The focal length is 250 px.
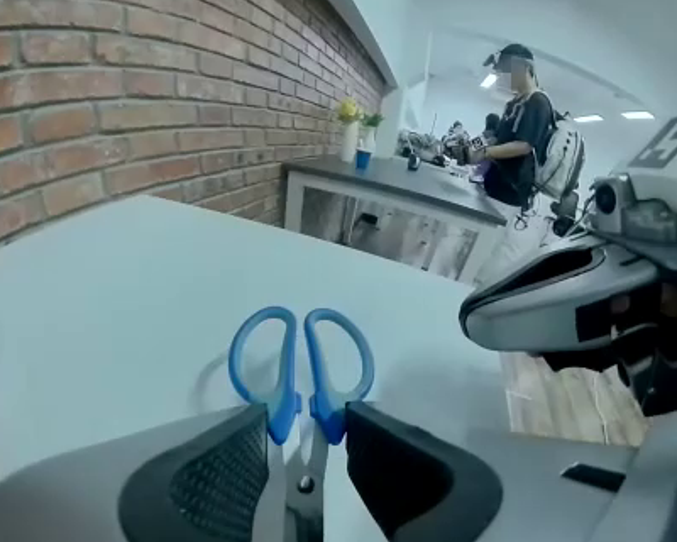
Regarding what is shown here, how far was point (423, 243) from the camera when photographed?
2638mm

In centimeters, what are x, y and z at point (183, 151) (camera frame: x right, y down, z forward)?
(-33.3, -27.0, 47.4)

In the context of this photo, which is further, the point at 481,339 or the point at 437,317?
the point at 437,317

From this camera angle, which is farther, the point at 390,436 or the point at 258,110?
the point at 258,110

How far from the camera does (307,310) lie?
210 millimetres

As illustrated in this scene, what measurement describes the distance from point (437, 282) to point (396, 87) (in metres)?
2.603

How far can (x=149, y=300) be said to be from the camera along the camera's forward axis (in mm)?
178

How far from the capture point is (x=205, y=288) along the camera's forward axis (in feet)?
0.680

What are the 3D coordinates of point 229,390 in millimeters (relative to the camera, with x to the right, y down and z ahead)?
(-63, 70, 132)

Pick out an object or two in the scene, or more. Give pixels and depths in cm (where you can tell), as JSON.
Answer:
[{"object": "person", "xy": [522, 136]}, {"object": "scissors", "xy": [283, 405], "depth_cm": 9.9}]

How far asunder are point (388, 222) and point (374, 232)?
0.424 m

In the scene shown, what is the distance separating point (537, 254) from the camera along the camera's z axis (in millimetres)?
154

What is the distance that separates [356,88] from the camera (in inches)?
56.96

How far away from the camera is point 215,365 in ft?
0.475

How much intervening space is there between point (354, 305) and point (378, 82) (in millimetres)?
2329

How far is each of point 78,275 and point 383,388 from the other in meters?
0.297

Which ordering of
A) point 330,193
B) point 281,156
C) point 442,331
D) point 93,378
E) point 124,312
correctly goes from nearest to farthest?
1. point 93,378
2. point 124,312
3. point 442,331
4. point 281,156
5. point 330,193

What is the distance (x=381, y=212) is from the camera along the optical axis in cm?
289.6
